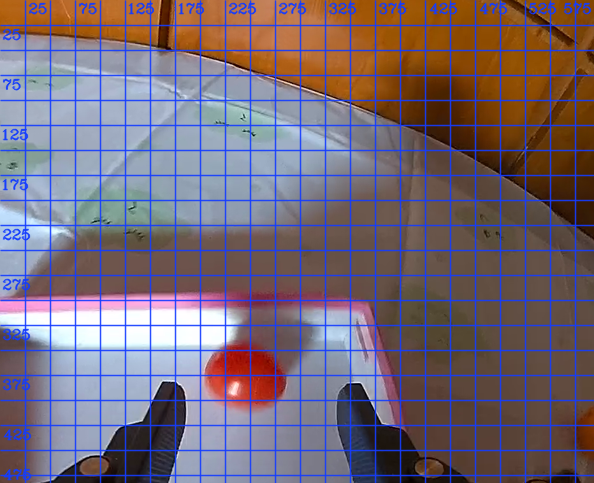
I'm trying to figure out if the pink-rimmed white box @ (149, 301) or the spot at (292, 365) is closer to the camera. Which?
pink-rimmed white box @ (149, 301)
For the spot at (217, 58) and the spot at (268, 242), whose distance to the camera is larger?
spot at (217, 58)
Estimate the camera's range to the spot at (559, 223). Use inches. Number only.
13.4
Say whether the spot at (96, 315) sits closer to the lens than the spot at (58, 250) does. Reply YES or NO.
YES
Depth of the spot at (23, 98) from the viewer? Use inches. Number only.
9.7
